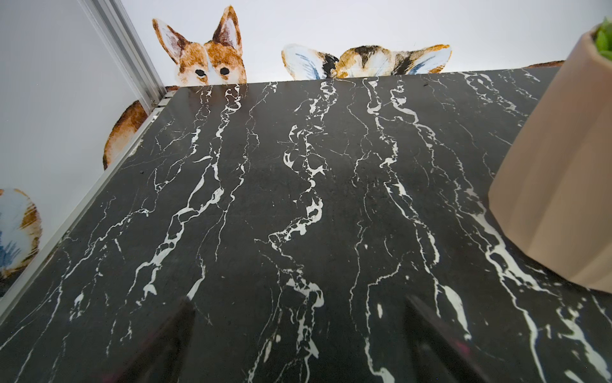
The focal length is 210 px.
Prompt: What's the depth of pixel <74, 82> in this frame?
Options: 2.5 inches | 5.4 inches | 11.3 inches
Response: 11.3 inches

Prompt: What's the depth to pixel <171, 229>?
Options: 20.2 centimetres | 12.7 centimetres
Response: 20.2 centimetres

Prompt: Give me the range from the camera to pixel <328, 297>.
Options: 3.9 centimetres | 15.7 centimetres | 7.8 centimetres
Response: 15.7 centimetres

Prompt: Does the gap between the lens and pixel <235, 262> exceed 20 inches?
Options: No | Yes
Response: No

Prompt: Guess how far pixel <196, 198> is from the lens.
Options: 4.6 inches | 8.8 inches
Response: 8.8 inches

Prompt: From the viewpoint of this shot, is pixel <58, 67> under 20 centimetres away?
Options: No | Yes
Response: No

